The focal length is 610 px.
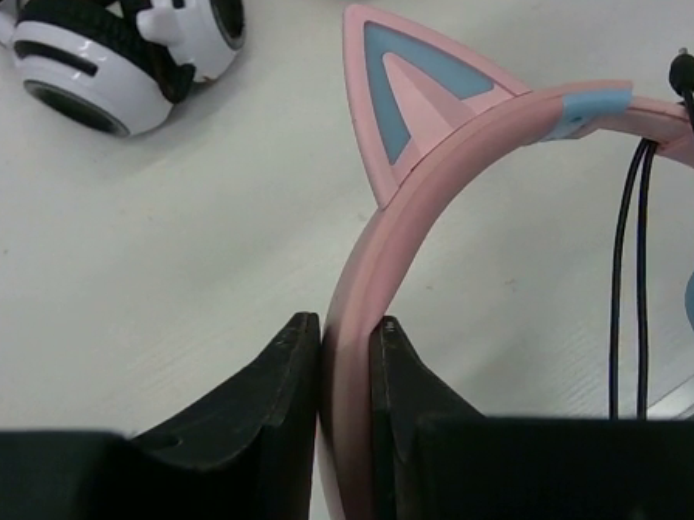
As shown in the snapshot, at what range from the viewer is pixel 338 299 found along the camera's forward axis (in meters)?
0.133

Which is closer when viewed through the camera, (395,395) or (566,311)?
(395,395)

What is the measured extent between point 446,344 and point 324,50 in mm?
224

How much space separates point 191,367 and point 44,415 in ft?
0.328

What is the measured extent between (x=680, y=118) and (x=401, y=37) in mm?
84

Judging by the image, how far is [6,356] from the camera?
0.404 m

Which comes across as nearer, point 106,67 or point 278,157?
point 106,67

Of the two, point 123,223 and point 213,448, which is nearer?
point 213,448

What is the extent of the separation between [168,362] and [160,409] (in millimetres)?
30

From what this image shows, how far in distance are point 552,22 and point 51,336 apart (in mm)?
411

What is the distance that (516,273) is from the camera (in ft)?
1.315

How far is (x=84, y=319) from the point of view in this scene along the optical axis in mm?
407

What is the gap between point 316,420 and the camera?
0.133 metres

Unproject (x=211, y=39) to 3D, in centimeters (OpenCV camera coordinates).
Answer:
(-8.2, -13.4, 36.9)

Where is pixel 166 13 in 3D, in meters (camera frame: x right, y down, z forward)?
(-0.102, -0.139, 0.343)

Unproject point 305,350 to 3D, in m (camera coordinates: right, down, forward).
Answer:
(-0.008, 0.018, 0.118)

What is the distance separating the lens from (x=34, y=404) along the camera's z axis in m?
0.399

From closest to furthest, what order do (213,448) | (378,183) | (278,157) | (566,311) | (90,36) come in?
1. (213,448)
2. (378,183)
3. (90,36)
4. (566,311)
5. (278,157)

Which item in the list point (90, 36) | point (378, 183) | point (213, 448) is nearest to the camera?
point (213, 448)

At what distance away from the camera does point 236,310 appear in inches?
15.91

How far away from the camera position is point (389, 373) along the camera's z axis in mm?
102

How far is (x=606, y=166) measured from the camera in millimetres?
411

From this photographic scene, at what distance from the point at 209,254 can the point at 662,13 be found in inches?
14.46
